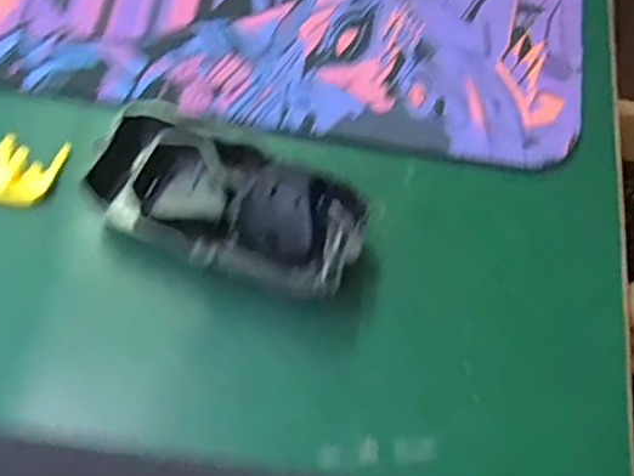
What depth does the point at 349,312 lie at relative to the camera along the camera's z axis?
0.925ft

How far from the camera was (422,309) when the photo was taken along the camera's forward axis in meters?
0.283

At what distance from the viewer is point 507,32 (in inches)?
13.22

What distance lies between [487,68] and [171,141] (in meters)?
0.156

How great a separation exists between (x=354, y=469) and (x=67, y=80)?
214 mm

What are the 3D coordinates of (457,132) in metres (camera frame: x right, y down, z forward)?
(0.064, -0.048, 0.311)

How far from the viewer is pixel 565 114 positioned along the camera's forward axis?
321mm

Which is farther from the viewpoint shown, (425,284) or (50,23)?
(50,23)

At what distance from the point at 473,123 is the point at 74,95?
0.185 metres

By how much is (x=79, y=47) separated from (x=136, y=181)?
0.089m

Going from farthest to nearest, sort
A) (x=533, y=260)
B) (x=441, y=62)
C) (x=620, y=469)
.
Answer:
(x=441, y=62)
(x=533, y=260)
(x=620, y=469)

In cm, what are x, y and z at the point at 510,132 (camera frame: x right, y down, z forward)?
(9.0, -4.9, 31.6)

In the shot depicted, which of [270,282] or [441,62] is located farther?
[441,62]

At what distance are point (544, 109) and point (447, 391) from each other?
5.61 inches

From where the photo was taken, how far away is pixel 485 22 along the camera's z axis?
0.342m

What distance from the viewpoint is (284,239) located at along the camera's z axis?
0.282 m

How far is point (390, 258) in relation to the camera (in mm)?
288

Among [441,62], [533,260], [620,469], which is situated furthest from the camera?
[441,62]

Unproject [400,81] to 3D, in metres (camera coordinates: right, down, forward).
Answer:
(0.039, -0.074, 0.323)

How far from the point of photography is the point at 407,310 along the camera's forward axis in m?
0.282

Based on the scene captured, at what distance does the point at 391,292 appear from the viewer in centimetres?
28.4

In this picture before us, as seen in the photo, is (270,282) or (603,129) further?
(603,129)

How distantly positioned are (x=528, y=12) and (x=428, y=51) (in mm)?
60
